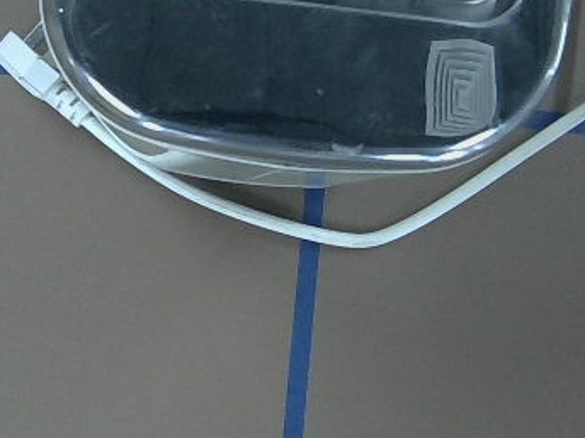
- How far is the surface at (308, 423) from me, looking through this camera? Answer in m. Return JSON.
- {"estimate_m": 0.403}
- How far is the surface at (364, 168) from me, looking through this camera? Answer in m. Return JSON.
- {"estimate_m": 0.228}
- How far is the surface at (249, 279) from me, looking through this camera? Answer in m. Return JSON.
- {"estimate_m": 0.399}
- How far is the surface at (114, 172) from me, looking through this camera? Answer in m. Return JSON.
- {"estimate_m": 0.389}
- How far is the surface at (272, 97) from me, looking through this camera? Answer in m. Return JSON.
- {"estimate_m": 0.216}
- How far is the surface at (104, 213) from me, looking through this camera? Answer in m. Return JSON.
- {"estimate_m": 0.388}
